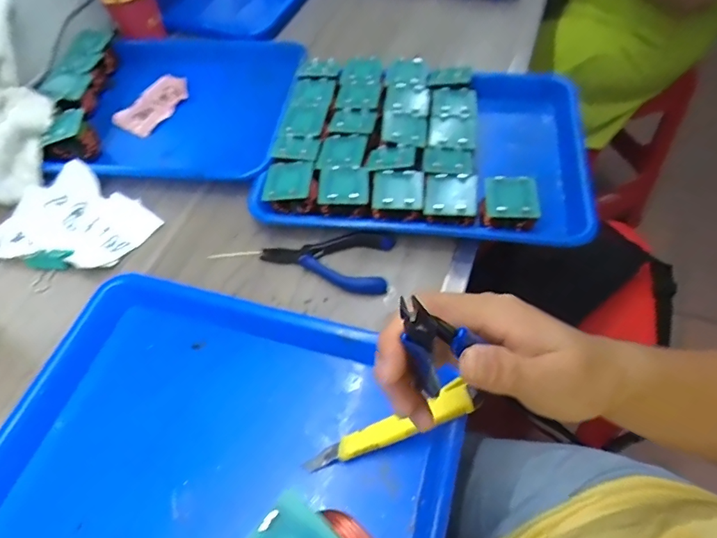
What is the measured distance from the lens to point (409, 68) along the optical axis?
22.09 inches

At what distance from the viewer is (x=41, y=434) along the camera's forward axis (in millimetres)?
370

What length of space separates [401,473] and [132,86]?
0.613 m

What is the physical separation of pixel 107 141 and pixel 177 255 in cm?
21.8

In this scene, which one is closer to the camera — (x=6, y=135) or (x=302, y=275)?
(x=302, y=275)

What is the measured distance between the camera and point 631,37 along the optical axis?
3.005 feet

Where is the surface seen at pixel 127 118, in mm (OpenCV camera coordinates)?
(-296, -193, 601)

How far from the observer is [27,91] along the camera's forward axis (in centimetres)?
53.4

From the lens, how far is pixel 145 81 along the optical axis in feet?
2.136

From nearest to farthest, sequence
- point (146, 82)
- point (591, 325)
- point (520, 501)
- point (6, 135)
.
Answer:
point (520, 501), point (6, 135), point (146, 82), point (591, 325)

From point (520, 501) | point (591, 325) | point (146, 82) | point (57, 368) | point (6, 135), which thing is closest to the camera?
point (57, 368)

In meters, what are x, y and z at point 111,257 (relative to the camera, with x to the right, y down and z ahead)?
(-0.254, -0.012, 0.482)

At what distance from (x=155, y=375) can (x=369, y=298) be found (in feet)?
0.651

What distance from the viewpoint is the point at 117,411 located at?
15.49 inches

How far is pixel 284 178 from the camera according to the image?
461mm

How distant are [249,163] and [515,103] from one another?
32.5 centimetres

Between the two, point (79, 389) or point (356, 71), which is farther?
point (356, 71)

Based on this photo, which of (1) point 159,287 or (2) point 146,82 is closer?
(1) point 159,287

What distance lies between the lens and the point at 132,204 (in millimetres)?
510

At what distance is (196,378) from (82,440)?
0.097m

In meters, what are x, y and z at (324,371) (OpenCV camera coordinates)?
(-0.028, 0.083, 0.379)

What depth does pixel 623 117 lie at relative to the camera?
943 millimetres

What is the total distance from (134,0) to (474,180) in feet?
1.778
